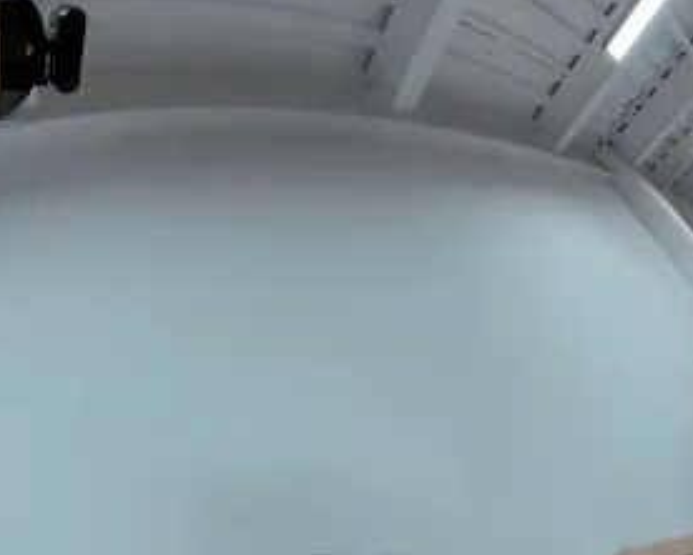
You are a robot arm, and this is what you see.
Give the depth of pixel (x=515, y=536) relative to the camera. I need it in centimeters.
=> 80.8 centimeters
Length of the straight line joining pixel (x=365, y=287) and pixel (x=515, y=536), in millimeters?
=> 874 millimeters
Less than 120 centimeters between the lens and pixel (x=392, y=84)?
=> Nope
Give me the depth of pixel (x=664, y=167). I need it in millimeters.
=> 4832 millimeters
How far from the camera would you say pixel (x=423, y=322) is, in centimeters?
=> 121.6 centimeters
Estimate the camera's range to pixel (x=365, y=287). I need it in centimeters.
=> 123.3 centimeters
